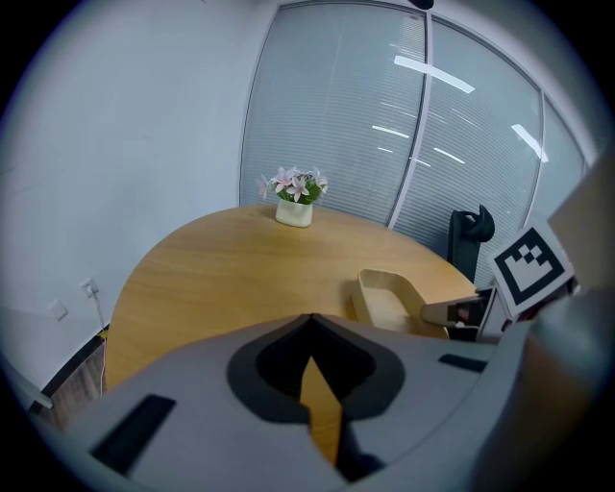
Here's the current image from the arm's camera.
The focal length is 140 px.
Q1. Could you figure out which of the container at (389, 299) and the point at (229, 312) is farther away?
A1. Farther: the container at (389, 299)

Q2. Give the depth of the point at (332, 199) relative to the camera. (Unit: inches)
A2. Close to 31.6in.

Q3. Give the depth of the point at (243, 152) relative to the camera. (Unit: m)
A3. It's 0.797m away.

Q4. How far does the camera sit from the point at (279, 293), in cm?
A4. It's about 20.5cm away.

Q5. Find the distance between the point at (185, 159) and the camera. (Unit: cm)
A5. 58.6cm from the camera.

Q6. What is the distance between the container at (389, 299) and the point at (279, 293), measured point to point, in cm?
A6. About 19.2cm apart.

